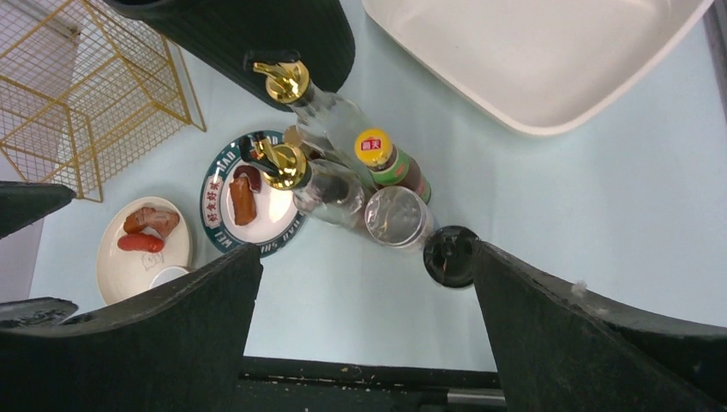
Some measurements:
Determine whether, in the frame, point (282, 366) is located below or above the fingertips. below
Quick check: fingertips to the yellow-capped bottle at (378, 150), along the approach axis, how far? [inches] about 6 inches
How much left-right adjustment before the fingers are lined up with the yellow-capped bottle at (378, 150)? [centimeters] 1 centimeter to the right
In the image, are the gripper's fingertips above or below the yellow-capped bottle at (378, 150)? below
